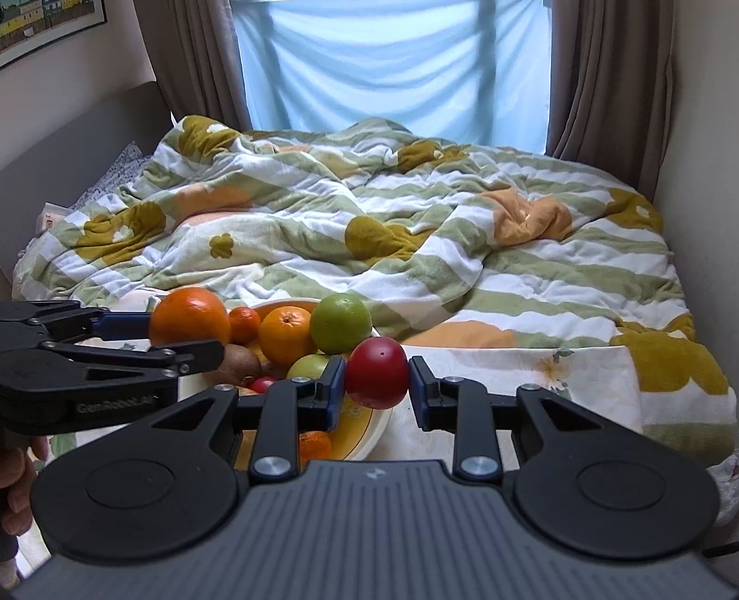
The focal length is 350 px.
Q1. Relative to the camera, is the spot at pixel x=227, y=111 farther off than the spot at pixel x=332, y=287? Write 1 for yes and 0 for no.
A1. 1

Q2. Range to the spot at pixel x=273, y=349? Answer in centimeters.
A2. 30.2 cm

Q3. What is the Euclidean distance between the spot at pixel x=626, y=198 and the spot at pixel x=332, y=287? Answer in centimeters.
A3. 84.2 cm

